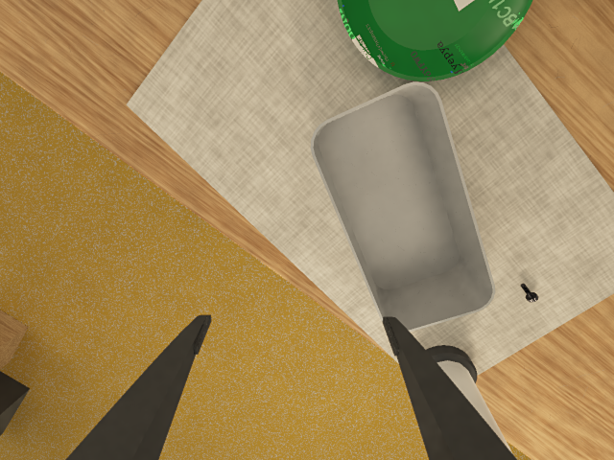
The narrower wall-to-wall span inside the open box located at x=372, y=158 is 118 mm.
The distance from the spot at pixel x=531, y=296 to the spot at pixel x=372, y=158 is 285 mm.
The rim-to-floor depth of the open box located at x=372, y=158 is 93 mm.
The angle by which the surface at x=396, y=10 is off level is 0 deg.
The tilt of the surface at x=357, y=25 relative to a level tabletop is 30 deg.
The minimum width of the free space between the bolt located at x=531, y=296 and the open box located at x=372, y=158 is 86 mm.
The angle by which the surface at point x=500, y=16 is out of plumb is 65 deg.
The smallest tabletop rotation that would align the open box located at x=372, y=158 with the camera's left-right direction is 67 deg.
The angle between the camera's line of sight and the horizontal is 71 deg.
